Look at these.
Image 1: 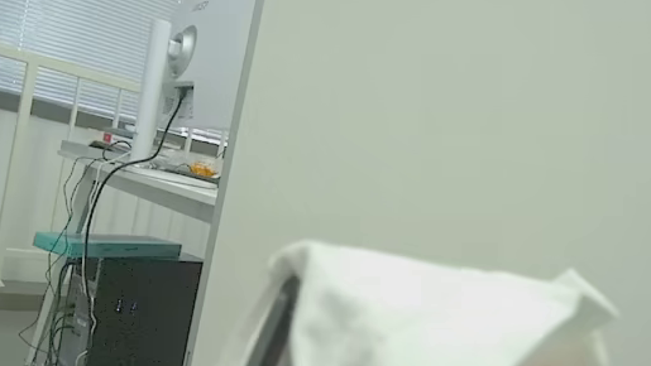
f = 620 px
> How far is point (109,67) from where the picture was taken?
roughly 3.001 meters
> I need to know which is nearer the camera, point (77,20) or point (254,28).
point (254,28)
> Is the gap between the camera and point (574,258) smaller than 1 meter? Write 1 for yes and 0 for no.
1
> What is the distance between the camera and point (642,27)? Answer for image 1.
roughly 0.605 meters
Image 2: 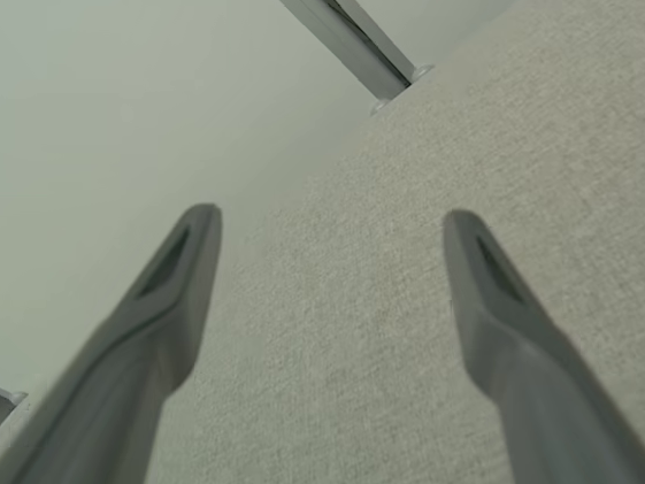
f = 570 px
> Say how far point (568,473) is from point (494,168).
roughly 0.219 meters
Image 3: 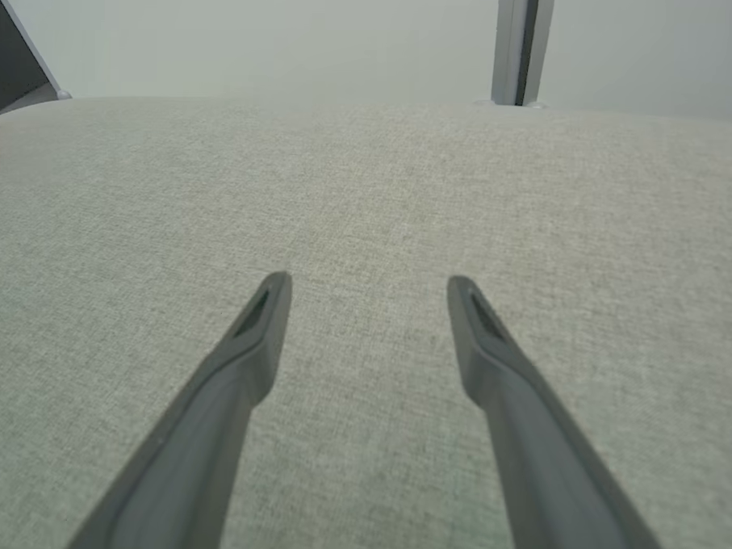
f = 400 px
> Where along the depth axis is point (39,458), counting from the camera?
roughly 0.135 meters
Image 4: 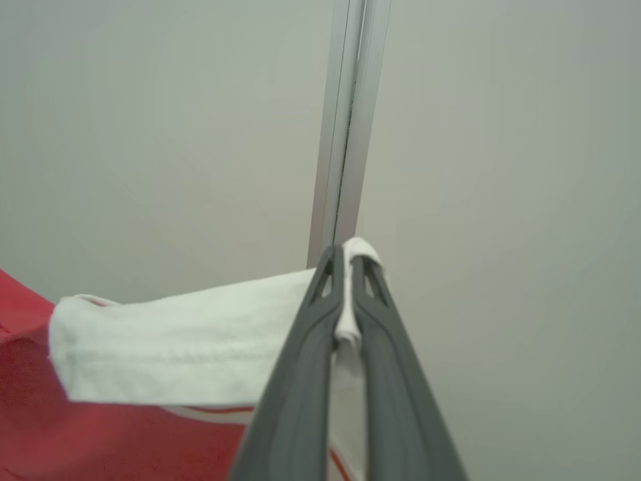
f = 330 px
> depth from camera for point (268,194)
roughly 0.520 meters
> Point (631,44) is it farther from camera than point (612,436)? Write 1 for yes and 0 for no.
0
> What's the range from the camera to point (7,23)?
roughly 0.574 meters
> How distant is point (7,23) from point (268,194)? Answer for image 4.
roughly 0.556 meters
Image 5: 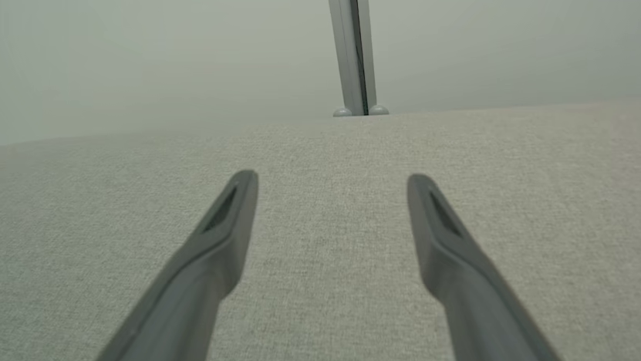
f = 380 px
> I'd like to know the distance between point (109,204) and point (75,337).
roughly 0.141 meters
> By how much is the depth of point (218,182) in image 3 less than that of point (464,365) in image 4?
0.257 meters
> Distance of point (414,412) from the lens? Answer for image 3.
roughly 0.126 meters
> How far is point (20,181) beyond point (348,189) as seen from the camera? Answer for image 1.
roughly 1.995 meters
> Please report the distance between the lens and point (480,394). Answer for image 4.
roughly 0.505 meters
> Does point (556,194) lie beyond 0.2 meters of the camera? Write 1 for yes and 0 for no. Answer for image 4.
1
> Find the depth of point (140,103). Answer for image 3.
roughly 0.419 meters
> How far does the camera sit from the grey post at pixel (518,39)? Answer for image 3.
roughly 0.498 meters
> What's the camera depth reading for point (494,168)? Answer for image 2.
roughly 0.267 meters
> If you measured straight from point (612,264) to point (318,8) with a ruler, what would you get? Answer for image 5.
roughly 0.576 meters
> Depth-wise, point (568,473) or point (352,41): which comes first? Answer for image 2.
point (568,473)
